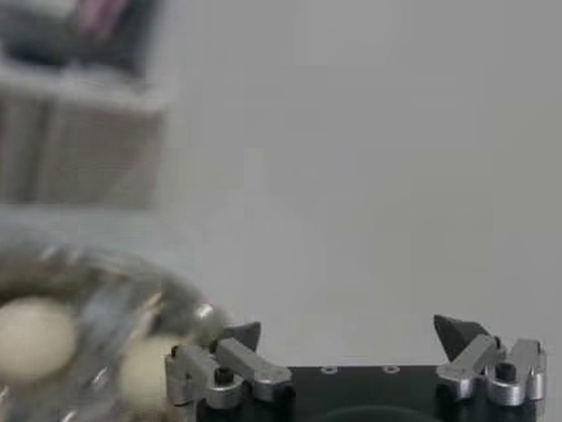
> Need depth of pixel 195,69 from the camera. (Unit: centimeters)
Roughly 87.2 cm
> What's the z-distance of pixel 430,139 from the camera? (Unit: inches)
Roughly 18.5 in
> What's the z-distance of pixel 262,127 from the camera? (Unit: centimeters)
Roughly 70.1 cm
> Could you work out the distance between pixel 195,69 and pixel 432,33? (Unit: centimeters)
Roughly 52.7 cm
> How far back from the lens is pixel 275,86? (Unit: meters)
Roughly 0.683 m
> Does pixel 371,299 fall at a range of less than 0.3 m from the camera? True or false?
False
